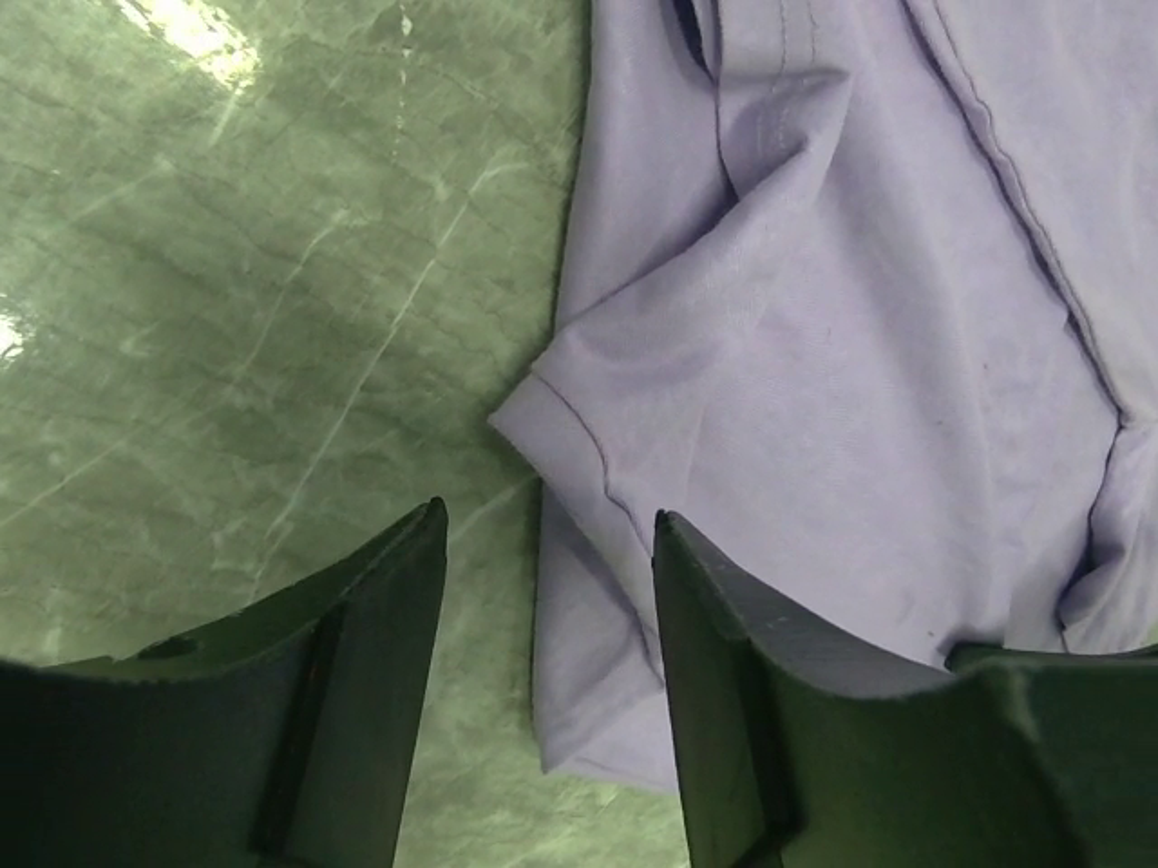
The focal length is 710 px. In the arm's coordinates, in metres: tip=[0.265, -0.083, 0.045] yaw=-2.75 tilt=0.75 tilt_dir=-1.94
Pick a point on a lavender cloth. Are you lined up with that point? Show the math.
Lavender cloth: pixel (854, 342)
Going straight down, the gripper lands at: (477, 465)
Offset right in the image: about 0.133 m
Offset up in the image: about 0.016 m
Image right, in the arm's axes = (cos(yaw), sin(yaw)) = (cos(-2.75), sin(-2.75)) = (-0.924, -0.382)
Image up, in the arm's axes = (-sin(yaw), cos(yaw)) = (0.382, -0.924)
Move = offset right * image right + offset up * image up = 0.133 * (-0.924, -0.382) + 0.016 * (0.382, -0.924) = (-0.117, -0.066) m
Target = tip + move = (0.265, -0.083) + (-0.117, -0.066) = (0.148, -0.149) m
Distance to move = sqrt((-0.117)^2 + (-0.066)^2) = 0.134 m
Lined up (within 0.02 m)? 0.134 >= 0.02, so no
